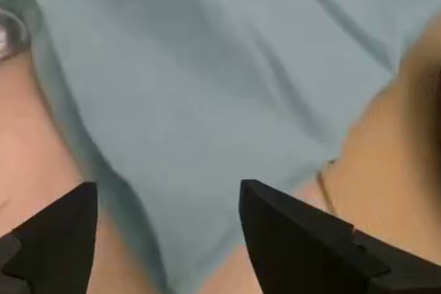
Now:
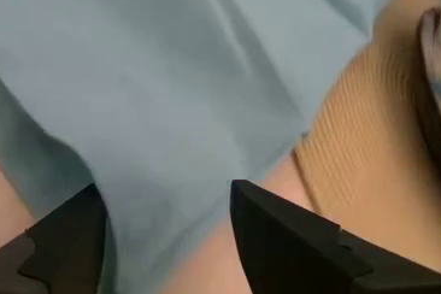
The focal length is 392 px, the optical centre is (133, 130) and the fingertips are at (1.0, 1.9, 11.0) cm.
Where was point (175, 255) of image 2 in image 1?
[218, 253]
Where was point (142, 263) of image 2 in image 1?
[188, 261]
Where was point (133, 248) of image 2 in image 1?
[178, 252]
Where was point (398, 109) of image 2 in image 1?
[421, 139]
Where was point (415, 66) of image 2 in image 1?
[437, 101]
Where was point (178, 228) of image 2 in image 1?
[219, 233]
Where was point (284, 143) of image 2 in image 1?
[308, 165]
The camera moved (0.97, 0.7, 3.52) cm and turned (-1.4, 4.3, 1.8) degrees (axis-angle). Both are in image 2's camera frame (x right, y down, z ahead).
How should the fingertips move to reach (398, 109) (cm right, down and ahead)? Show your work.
Same point in image 1: (421, 139)
Lens distortion: small
Corrected for the turn = (421, 139) rotated by (1.4, -4.3, -1.8) degrees = (378, 121)
Shift in x = 378 - 398 = -20 px
Pixels from centre = 378 - 133 = 245 px
Depth = (focal length × move right - pixels from centre × move ahead) / shift = (392 × 0.97 - 245 × 3.52) / (-20) = (380.24 - 862.4) / (-20) = -482.16 / (-20) = 24.1 cm
Right of the camera ≈ 16.5 cm
Down from the camera ≈ -1.4 cm
Offset = (right, down, depth) - fingertips = (16.5, -1.4, 24.1) - (1.0, 1.9, 11.0) = (15.5, -3.3, 13.1) cm
Between the fingers? no
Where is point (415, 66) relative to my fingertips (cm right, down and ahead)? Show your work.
Same point in image 1: (437, 101)
Lens distortion: small
Corrected for the turn = (437, 101) rotated by (1.4, -4.3, -1.8) degrees = (392, 85)
Shift in x = 392 - 415 = -23 px
Pixels from centre = 392 - 133 = 259 px
Depth = (focal length × move right - pixels from centre × move ahead) / shift = (392 × 0.97 - 259 × 3.52) / (-23) = (380.24 - 911.68) / (-23) = -531.44 / (-23) = 23.1 cm
Right of the camera ≈ 16.9 cm
Down from the camera ≈ -3.8 cm
Offset = (right, down, depth) - fingertips = (16.9, -3.8, 23.1) - (1.0, 1.9, 11.0) = (15.9, -5.7, 12.1) cm
Between the fingers? no
